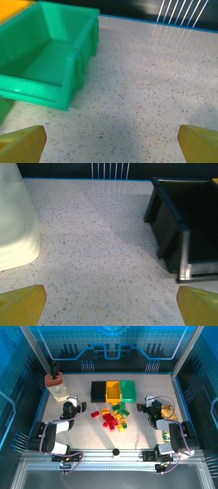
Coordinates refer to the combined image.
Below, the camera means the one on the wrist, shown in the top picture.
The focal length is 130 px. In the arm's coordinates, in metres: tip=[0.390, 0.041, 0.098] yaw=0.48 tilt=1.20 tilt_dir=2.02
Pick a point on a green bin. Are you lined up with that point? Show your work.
Green bin: at (73, 68)
Spot straight below the gripper: (106, 160)
Offset right in the picture ~ -0.043 m
Offset up in the picture ~ 0.081 m
Picture right, in the arm's axes = (cos(yaw), sin(yaw)) = (cos(0.48), sin(0.48)) = (0.887, 0.462)
Picture up, in the arm's axes = (-sin(yaw), cos(yaw)) = (-0.462, 0.887)
Move = offset right * picture right + offset up * picture up = -0.043 * (0.887, 0.462) + 0.081 * (-0.462, 0.887) = (-0.076, 0.052) m
Target = tip + move = (0.390, 0.041) + (-0.076, 0.052) = (0.314, 0.093) m
Length of the move = sqrt((-0.076)**2 + 0.052**2) = 0.092 m
Lined up (within 0.02 m)? 0.092 >= 0.02, so no
